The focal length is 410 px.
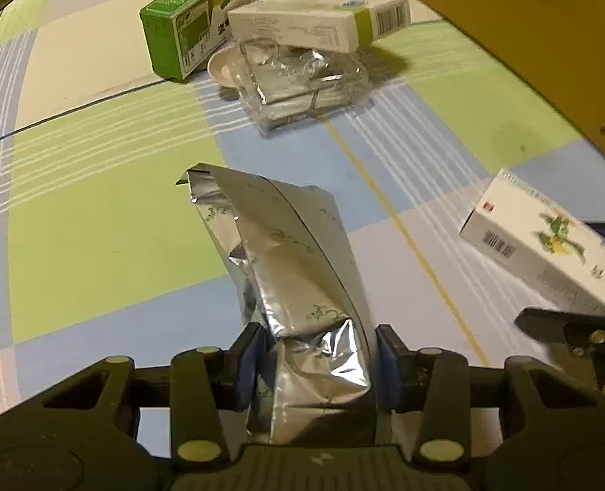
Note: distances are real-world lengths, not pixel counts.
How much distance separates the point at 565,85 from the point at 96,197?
0.336m

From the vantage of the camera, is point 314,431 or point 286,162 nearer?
point 314,431

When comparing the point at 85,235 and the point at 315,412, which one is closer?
the point at 315,412

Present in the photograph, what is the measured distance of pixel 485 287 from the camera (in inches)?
7.77

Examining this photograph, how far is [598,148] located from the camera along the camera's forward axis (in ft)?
0.828

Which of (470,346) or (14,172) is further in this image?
(14,172)

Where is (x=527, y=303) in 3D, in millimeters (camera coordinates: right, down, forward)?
(117, 31, 192)

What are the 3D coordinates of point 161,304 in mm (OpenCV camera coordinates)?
(-68, 29, 191)

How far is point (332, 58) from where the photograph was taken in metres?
0.242

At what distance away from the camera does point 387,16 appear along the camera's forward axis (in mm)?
232

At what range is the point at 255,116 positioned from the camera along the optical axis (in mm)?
246

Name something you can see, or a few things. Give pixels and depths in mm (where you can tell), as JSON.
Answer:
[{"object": "clear plastic tray", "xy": [302, 85]}, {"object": "crinkled silver foil pouch", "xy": [285, 262], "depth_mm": 123}, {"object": "tall brown cardboard box", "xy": [551, 8], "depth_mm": 225}, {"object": "green carton", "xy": [196, 19], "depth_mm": 250}]

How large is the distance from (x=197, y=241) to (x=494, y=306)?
0.507ft

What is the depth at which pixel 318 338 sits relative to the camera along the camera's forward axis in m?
0.112

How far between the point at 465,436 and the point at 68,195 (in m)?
0.241

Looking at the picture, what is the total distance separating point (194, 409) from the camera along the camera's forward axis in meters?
0.073

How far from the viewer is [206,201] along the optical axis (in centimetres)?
14.3

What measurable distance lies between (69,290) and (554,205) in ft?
0.854
